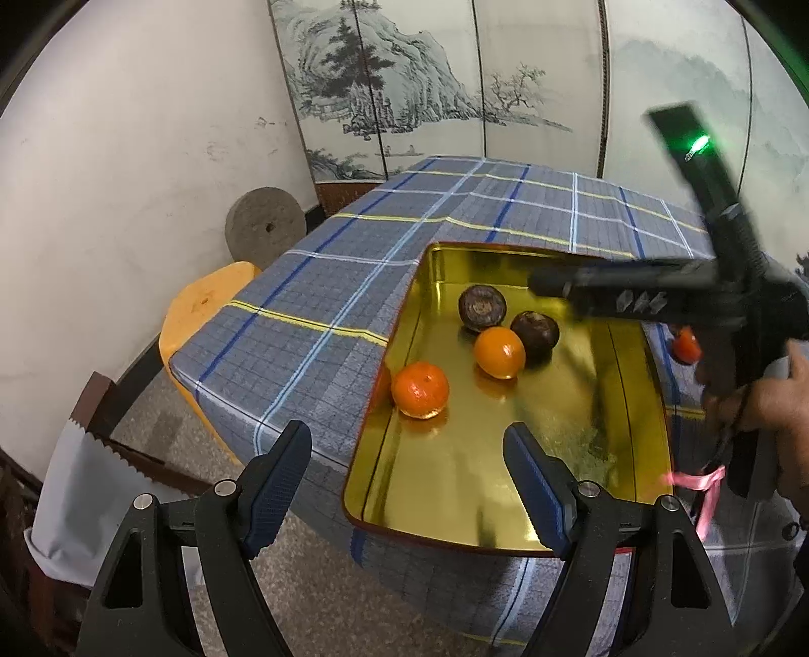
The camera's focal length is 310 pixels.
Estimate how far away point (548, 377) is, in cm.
21.7
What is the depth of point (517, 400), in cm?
20.8
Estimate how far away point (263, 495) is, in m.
0.069
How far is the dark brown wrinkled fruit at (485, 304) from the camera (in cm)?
25.8
